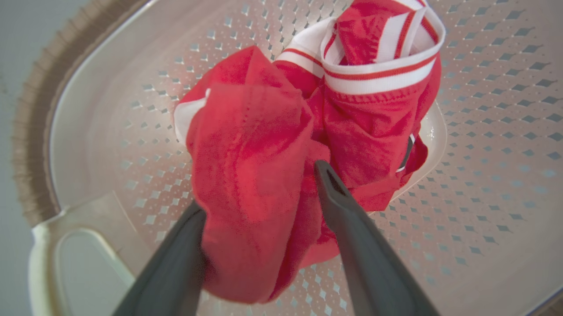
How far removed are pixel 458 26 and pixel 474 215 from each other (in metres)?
0.144

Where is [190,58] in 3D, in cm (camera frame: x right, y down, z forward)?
(-5.7, -5.9, 13.5)

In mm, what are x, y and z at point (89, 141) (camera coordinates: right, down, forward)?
(-101, -6, 111)

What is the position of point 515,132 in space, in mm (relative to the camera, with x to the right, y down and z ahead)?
(177, -14, 153)

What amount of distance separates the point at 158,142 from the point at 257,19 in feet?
0.368

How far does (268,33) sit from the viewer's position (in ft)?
0.512

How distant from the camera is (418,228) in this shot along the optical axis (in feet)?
0.594

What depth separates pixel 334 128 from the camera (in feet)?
0.422

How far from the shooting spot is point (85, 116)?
106 millimetres

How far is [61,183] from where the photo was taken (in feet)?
0.322

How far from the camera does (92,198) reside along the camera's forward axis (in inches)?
4.37

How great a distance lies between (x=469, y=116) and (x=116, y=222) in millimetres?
278

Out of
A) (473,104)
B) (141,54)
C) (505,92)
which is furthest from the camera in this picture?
(473,104)

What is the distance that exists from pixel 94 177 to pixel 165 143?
0.185ft

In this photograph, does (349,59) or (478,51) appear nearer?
(349,59)

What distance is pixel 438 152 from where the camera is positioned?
214 millimetres

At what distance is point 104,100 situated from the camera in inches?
4.38

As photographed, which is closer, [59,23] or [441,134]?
[59,23]

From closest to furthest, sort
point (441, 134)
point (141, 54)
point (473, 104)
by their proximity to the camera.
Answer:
point (141, 54), point (473, 104), point (441, 134)

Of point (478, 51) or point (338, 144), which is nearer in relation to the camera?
point (338, 144)

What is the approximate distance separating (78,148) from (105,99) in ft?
0.094

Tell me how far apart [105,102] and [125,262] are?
8.7 centimetres

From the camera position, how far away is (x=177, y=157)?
17.3cm
